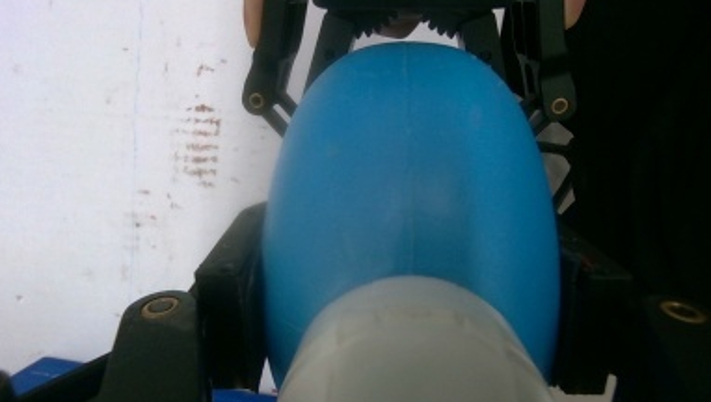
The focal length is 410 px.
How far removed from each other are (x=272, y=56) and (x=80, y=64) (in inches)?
11.66

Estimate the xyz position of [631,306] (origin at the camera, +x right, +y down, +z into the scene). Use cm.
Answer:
(4.8, 1.8, 7.1)

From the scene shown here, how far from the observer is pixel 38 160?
365mm

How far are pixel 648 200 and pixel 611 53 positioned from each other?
0.146 m

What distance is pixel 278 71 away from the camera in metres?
0.153

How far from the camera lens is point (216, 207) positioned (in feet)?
1.192

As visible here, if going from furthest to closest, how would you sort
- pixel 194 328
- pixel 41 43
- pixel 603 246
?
1. pixel 603 246
2. pixel 41 43
3. pixel 194 328

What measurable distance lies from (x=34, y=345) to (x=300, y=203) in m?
0.469

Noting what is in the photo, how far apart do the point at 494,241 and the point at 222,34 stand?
0.337 meters

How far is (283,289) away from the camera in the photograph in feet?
0.245

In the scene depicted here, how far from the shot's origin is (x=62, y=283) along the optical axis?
0.383 m

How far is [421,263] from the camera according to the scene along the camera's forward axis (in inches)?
2.66

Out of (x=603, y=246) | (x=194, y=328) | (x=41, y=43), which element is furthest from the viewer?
(x=603, y=246)

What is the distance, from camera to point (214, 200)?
0.362 metres

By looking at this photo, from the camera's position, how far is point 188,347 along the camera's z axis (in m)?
0.060

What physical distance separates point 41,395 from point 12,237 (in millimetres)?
425

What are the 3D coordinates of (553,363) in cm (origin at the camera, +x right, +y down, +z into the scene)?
(3.8, 3.1, 7.8)

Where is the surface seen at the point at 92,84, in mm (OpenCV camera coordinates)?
(-233, -103, 352)

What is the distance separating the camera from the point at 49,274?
0.382 m

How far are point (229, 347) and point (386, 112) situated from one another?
0.052 meters

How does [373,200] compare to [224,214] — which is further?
[224,214]

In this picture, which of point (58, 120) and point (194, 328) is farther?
point (58, 120)
